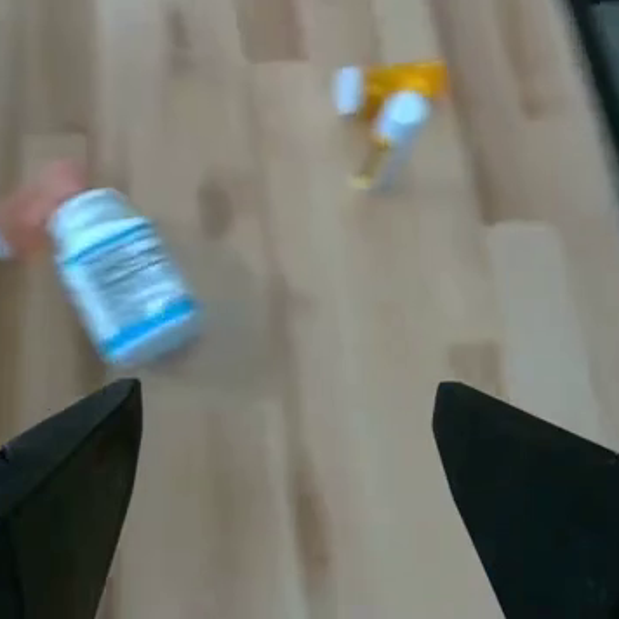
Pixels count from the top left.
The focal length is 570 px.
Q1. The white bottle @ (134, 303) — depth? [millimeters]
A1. 266 millimeters.

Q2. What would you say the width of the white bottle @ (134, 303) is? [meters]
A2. 0.052 meters.

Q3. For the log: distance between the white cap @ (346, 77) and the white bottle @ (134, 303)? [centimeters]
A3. 18.6 centimeters.

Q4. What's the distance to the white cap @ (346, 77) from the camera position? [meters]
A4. 0.331 meters.

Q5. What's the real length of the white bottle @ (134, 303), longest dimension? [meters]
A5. 0.088 meters.

